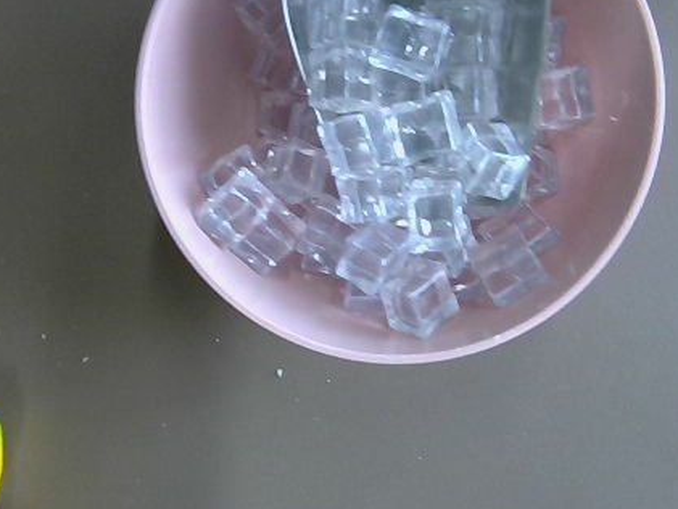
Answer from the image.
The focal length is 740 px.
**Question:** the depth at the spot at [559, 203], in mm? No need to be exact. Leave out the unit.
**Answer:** 331

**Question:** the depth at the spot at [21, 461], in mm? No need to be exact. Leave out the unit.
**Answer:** 380

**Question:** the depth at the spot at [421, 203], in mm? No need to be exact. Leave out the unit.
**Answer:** 293

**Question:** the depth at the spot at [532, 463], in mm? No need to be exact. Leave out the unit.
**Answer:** 391

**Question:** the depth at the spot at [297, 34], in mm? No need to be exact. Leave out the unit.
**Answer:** 287

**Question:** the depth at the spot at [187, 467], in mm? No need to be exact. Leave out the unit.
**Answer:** 384

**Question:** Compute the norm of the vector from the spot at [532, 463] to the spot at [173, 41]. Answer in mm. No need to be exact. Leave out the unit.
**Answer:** 272

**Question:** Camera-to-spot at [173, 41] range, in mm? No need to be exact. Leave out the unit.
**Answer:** 287

